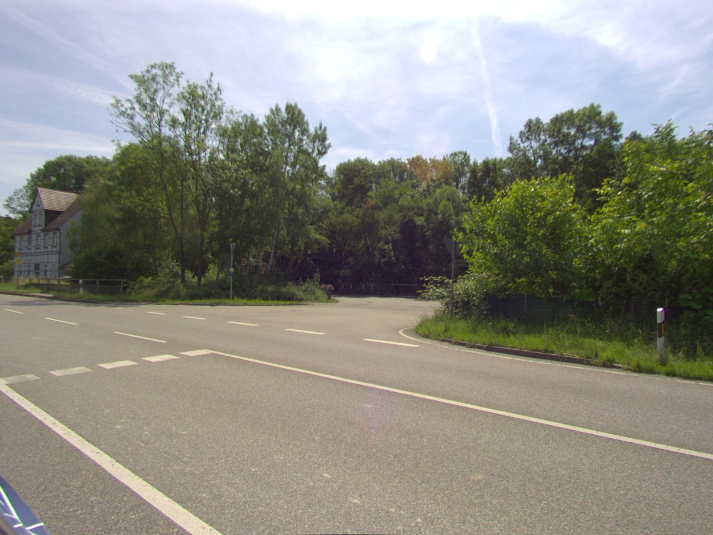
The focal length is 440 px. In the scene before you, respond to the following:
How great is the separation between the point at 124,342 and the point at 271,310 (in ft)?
42.6

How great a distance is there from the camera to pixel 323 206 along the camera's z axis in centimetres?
4820

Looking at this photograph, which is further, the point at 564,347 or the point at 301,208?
the point at 301,208

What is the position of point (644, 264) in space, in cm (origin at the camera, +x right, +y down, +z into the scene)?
(660, -8, 1028)

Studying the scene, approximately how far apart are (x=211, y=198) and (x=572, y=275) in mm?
28176

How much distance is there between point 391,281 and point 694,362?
3569 centimetres

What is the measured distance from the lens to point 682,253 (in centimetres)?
987

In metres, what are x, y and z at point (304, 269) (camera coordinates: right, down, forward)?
(-5.45, 0.21, 46.41)

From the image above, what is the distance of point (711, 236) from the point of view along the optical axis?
36.6 feet

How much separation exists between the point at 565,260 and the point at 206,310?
51.5 ft

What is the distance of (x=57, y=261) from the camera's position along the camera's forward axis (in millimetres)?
60472

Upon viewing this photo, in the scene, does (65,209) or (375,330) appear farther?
(65,209)

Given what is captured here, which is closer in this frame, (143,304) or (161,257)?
(143,304)

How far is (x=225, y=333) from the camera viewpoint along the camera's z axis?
38.0 ft

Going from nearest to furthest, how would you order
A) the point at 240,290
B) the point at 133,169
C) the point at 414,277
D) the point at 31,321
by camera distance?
the point at 31,321
the point at 240,290
the point at 133,169
the point at 414,277

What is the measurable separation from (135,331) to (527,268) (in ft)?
36.3

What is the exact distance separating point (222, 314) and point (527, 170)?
44.9 metres

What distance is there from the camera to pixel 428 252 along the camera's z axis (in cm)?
4317

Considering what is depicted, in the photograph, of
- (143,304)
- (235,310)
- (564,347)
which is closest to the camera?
(564,347)

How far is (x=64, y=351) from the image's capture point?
28.7ft

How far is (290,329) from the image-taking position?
521 inches

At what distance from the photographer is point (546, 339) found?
383 inches

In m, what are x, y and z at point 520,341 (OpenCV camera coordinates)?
(3.42, 1.51, 9.36)
